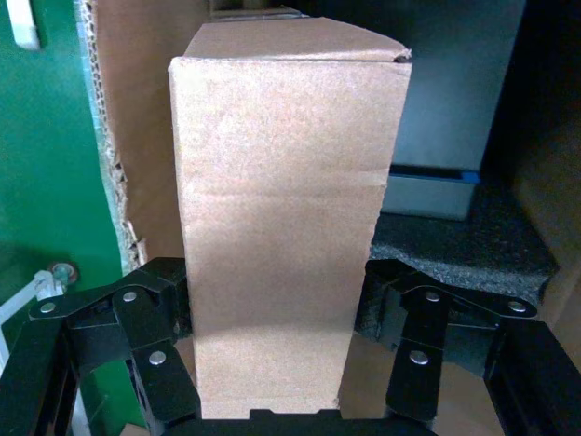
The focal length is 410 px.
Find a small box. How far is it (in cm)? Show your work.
Pixel: (282, 214)
Edge pixels: (180, 223), (380, 208)
Apparent size = √((380 − 180)² + (223 − 208)²) = 201 px
Real size ≈ 5.8 cm
Depth = focal length × real size ÷ apparent size = 410 × 5.8 ÷ 201 = 11.8 cm
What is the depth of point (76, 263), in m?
1.17
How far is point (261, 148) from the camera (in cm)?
10.7
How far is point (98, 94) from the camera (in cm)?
16.4
